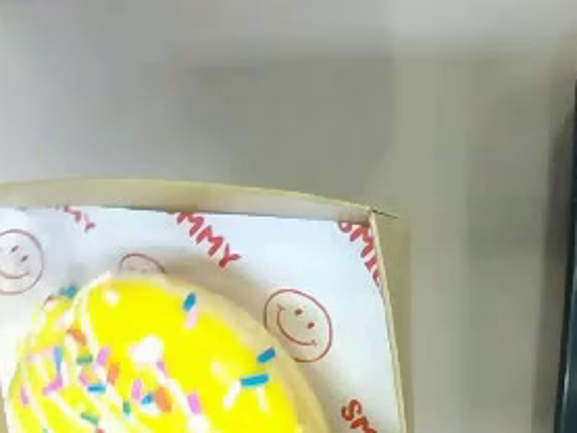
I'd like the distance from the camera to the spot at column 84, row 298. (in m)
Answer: Its depth is about 0.157 m.
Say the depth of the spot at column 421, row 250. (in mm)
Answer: Its depth is about 282 mm.
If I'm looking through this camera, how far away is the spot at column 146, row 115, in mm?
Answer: The depth is 303 mm.
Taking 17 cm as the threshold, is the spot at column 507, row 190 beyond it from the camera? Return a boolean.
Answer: true
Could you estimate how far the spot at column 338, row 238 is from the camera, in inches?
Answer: The camera is 5.7 in from the spot at column 338, row 238.
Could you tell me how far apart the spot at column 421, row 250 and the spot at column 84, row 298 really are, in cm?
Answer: 15.6 cm
